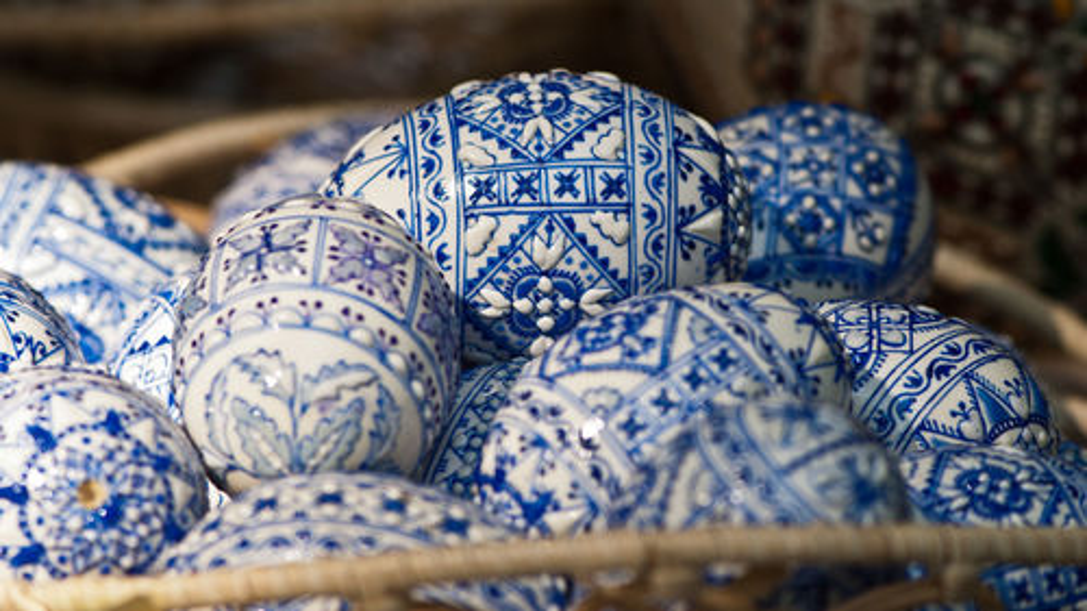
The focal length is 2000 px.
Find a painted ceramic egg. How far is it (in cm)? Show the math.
Pixel: (555, 201)
Endpoints: (325, 188), (746, 214)
Size in pixels = sqrt((746 - 325)^2 + (214 - 188)^2) = 422 px
Physical size: about 6.0 cm
Distance from the camera = focal length * physical size / size in pixels = 2000 * 6.0 / 422 = 28.4 cm
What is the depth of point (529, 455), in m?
0.261
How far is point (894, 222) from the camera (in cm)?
32.5
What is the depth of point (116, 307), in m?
0.319
